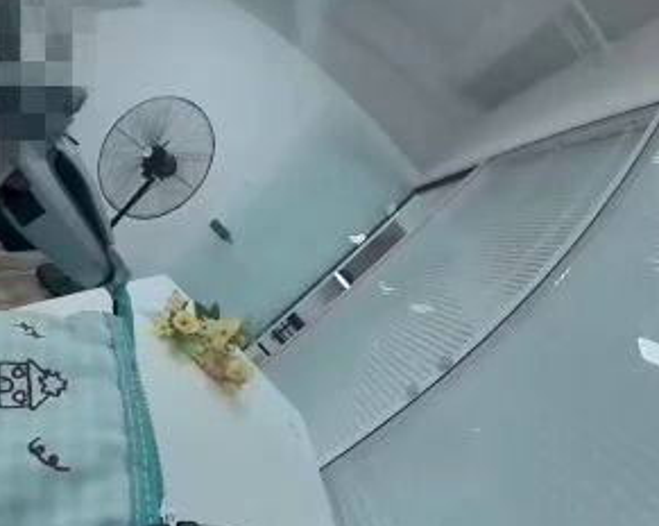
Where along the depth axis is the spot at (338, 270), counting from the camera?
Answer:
9.2 feet
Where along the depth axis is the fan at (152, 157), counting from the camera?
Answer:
6.3 feet
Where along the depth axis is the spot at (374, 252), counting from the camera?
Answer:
9.5 feet
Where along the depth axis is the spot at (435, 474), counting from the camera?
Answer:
1.8 feet
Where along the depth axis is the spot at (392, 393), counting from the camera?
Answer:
2.8 feet
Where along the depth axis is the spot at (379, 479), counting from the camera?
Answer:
2.1 feet
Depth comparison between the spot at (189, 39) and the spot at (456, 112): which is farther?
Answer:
the spot at (456, 112)
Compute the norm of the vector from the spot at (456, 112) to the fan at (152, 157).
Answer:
8.2 feet
